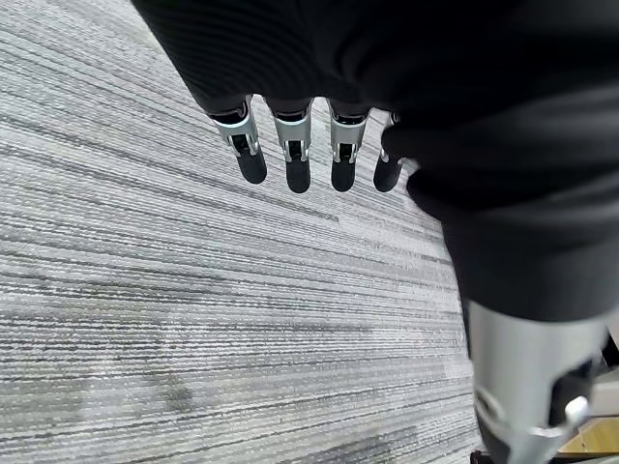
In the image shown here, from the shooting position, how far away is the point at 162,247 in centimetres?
29.0

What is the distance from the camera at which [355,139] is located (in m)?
0.157

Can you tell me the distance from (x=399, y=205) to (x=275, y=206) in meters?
0.296

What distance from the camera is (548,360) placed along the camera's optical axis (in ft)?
0.212

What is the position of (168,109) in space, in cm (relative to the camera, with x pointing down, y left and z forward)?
(-16.7, 17.7, 36.3)

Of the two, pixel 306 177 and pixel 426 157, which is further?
pixel 306 177

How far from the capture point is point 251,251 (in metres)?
0.351

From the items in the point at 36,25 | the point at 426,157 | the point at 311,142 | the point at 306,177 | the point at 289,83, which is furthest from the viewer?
the point at 311,142

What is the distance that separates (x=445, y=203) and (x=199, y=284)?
0.277m

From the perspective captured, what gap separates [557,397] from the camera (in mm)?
69

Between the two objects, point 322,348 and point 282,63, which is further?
point 322,348

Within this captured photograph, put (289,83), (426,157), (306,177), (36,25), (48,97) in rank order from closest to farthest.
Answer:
(426,157) < (289,83) < (306,177) < (48,97) < (36,25)

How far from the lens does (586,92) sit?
4.4 cm

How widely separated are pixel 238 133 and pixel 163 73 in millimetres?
338

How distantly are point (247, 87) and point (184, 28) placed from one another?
2.1 cm

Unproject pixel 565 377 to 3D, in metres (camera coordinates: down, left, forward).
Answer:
(0.028, -0.054, 0.066)

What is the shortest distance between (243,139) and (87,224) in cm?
20.2

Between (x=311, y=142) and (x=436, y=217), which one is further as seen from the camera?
(x=311, y=142)

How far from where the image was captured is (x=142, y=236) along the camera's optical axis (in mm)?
283

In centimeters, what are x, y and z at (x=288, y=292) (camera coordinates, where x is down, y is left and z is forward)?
(5.2, 3.3, 35.9)

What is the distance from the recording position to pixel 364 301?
1.412 ft

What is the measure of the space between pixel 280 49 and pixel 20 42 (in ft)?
1.267

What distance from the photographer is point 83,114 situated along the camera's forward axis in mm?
298
